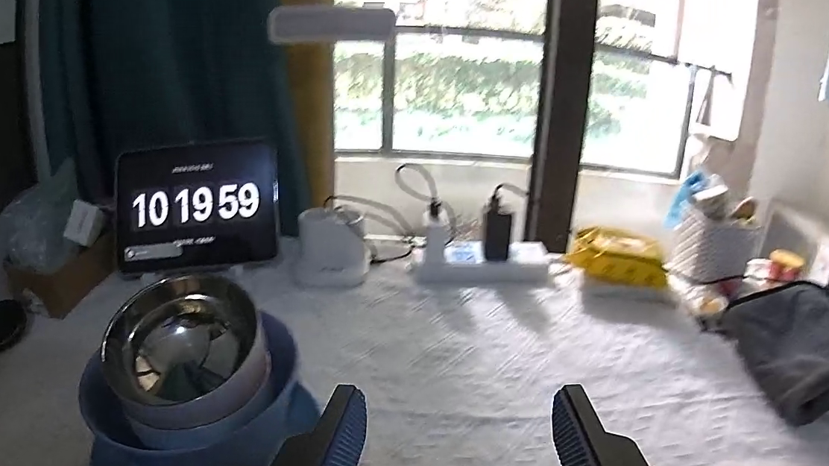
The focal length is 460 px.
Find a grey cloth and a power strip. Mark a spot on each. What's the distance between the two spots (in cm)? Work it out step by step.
Grey cloth: at (798, 343), depth ~ 43.5 cm
Power strip: at (463, 265), depth ~ 60.3 cm
Difference in the image plane ~ 41.1 cm
Depth difference = 60.3 - 43.5 = 16.8 cm
Straight-line distance = sqrt(difference in the image plane**2 + depth difference**2) = sqrt(41.1**2 + 16.8**2) = 44.4 cm
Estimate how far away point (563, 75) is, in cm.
66.7
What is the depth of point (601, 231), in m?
0.619
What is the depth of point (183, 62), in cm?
51.9
